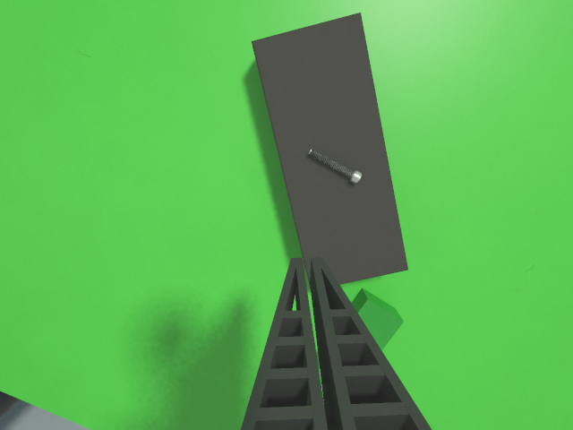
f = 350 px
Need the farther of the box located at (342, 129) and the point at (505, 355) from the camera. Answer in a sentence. The point at (505, 355) is the more distant one.
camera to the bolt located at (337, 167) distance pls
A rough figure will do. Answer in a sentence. The camera is 7 in from the bolt located at (337, 167).
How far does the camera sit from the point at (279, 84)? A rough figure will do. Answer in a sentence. It's about 7 in away.
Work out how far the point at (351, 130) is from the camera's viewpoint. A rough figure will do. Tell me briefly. 7 in.
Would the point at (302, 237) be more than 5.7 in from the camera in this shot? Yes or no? Yes
